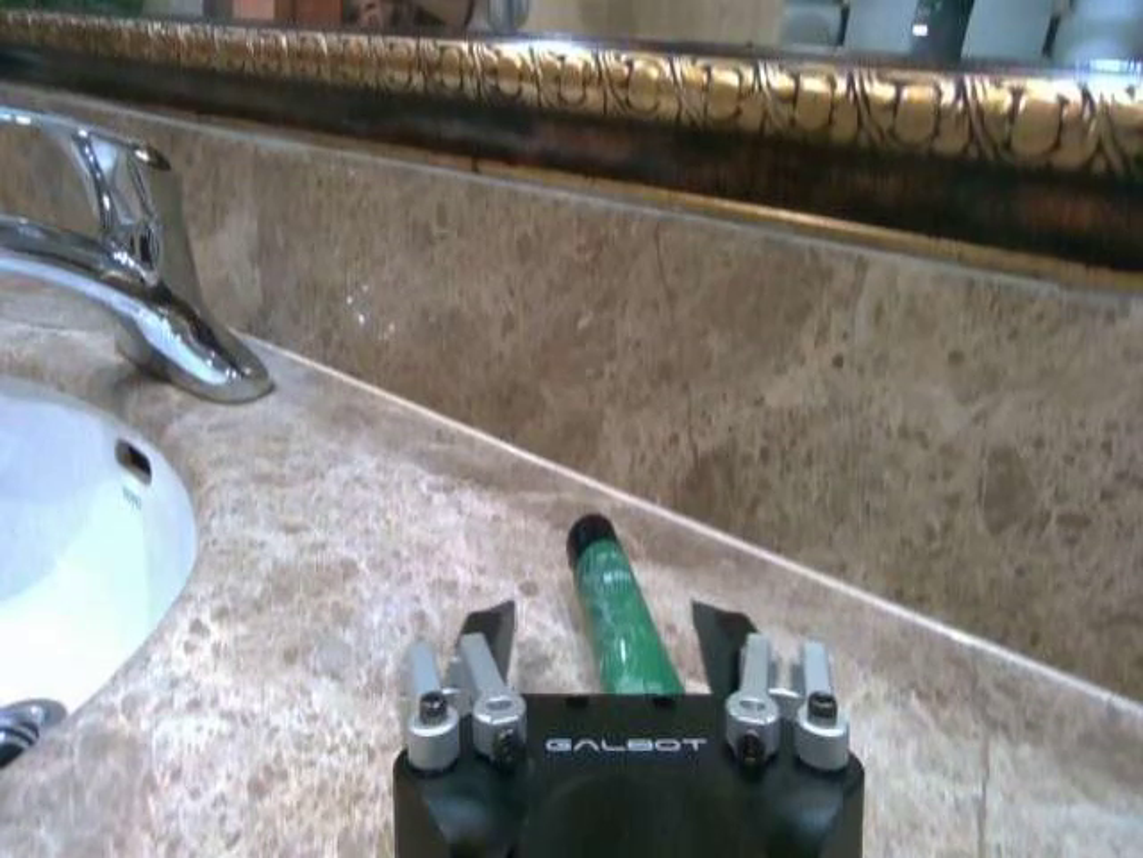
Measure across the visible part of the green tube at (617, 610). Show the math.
True span ≈ 2.4 cm
Opposite edges: (587, 623), (645, 599)
Span in the image = √((645 − 587)² + (623 − 599)²) = 63 px
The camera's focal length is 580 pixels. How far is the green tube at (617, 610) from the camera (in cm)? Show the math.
Distance = focal length × true span ÷ span in the image = 580 × 2.4 ÷ 63 = 22.1 cm
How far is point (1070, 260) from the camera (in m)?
0.222
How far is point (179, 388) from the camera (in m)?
0.399
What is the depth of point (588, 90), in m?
0.289
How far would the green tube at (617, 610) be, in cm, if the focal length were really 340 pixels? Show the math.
Distance = focal length × true span ÷ span in the image = 340 × 2.4 ÷ 63 = 13.0 cm
